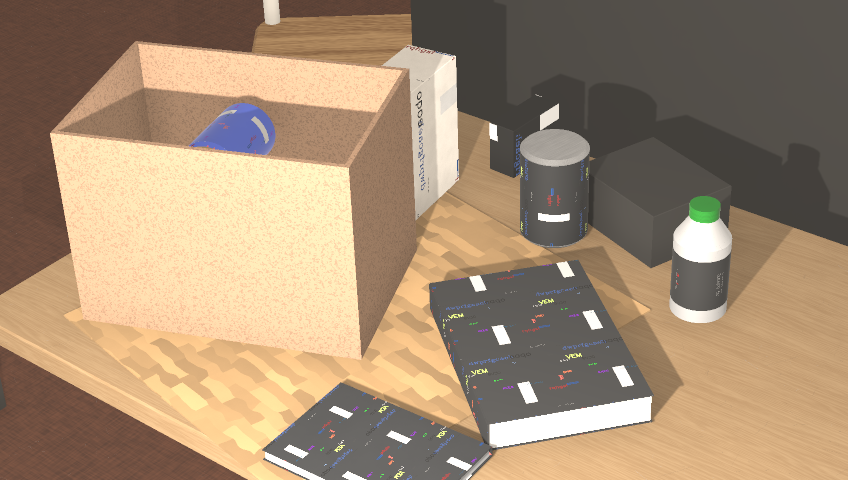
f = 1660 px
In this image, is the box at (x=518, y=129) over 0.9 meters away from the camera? Yes.
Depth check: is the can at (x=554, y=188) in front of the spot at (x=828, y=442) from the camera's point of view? No.
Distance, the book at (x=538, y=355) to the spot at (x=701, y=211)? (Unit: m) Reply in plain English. It's about 0.22 meters.
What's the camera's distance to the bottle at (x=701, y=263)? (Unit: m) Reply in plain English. It's about 1.63 meters away.
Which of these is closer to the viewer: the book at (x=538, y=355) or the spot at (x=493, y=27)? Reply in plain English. the book at (x=538, y=355)
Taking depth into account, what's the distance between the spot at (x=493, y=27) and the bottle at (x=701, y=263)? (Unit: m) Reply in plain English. Around 0.60 meters.
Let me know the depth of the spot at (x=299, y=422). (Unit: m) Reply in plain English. Roughly 1.54 meters from the viewpoint.
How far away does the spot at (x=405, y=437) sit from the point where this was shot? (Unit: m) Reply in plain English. About 1.51 meters from the camera.
